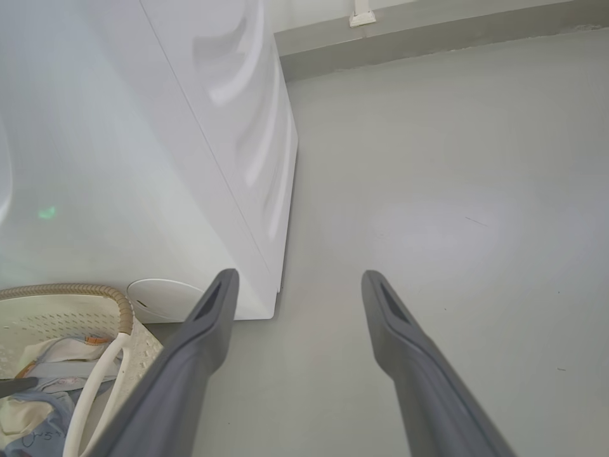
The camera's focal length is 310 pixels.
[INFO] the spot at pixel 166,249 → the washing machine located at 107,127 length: 12.5cm.
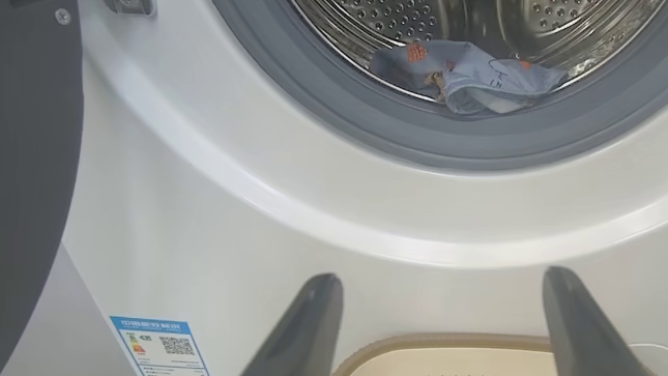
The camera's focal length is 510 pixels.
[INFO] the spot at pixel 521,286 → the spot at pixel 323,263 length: 15.8cm.
